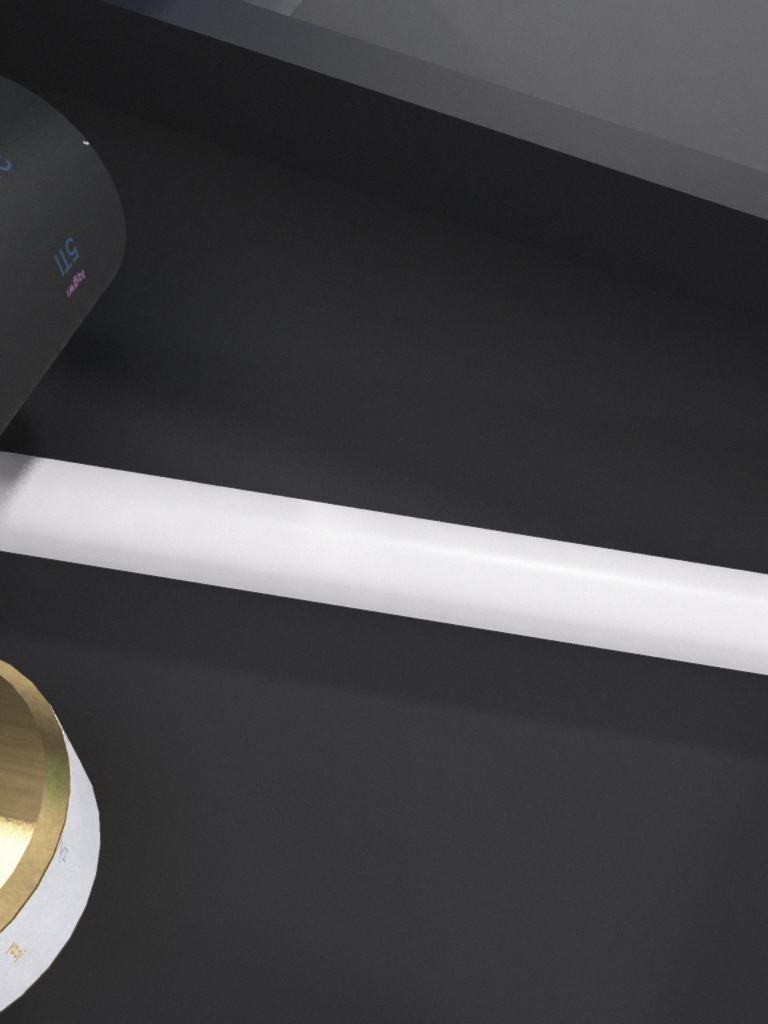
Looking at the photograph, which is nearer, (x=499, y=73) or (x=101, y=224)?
(x=101, y=224)

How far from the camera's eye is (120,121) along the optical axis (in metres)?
0.39

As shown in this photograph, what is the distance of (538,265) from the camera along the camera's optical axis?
38.3cm

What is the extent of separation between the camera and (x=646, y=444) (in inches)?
14.87

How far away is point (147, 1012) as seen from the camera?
362mm

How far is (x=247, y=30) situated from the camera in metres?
0.32

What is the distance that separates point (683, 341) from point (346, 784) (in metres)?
0.15

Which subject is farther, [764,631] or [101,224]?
[764,631]

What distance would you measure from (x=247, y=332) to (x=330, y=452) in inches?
1.54

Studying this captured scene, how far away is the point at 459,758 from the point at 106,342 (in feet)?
0.47

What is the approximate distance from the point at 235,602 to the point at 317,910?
0.08 meters

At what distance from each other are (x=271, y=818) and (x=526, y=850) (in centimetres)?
6.6

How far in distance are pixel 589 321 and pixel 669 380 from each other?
0.087ft

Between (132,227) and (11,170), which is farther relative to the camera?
(132,227)

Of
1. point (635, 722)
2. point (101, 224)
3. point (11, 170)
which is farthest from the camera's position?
point (635, 722)

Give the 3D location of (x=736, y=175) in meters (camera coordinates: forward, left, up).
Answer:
(0.311, -0.077, 0.073)

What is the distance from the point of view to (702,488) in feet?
1.24

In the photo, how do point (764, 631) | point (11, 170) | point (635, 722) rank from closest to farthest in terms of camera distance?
point (11, 170), point (764, 631), point (635, 722)

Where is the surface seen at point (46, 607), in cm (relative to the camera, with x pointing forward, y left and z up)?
(37.3, 8.8, -2.5)

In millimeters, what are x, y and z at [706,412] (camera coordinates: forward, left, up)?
(379, -85, 26)

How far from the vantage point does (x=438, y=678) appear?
0.37m

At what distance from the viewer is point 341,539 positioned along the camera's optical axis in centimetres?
35.0

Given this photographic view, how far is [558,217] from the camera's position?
0.35 metres
